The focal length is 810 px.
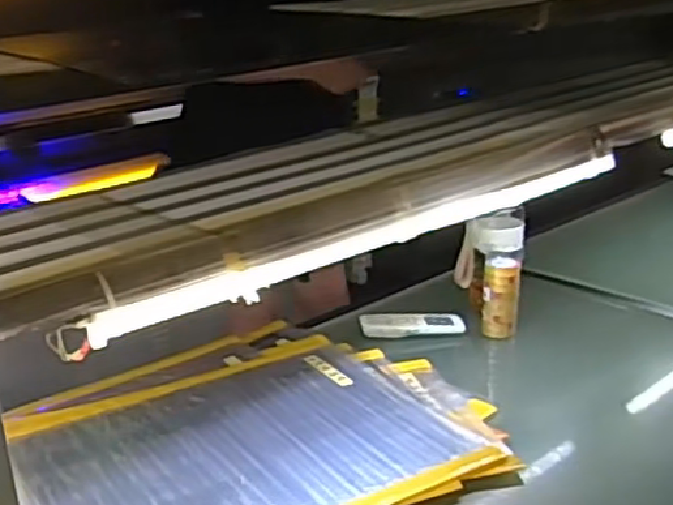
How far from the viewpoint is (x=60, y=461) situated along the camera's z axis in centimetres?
95.8

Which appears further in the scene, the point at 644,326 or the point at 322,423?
the point at 644,326

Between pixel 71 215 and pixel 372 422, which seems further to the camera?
pixel 372 422

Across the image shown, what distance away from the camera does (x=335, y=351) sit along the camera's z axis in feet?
4.06

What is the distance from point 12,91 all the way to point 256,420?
0.59m

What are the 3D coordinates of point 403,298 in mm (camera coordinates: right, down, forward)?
(107, 81, 1419)

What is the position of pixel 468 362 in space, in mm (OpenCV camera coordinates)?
(218, 191, 1437)

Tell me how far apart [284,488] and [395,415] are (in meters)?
0.21

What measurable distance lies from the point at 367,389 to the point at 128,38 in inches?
72.03

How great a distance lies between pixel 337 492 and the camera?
0.92 meters

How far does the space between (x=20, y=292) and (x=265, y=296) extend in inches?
42.03

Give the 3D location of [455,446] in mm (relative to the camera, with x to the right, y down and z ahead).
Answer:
(139, 237, 1004)

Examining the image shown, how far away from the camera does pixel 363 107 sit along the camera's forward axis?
2.48 metres

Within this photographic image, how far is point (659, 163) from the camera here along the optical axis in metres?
2.26

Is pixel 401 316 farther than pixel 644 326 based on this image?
No

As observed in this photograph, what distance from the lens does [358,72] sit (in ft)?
5.16

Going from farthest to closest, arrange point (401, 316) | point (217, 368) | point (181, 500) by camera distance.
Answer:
point (401, 316) → point (217, 368) → point (181, 500)

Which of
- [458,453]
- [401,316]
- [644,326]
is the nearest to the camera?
[458,453]

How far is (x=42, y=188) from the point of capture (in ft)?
7.88

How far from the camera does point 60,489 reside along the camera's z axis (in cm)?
90.1

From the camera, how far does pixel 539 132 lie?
1.25m

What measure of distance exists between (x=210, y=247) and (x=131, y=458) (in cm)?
33.0

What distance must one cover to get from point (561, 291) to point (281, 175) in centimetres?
81.3
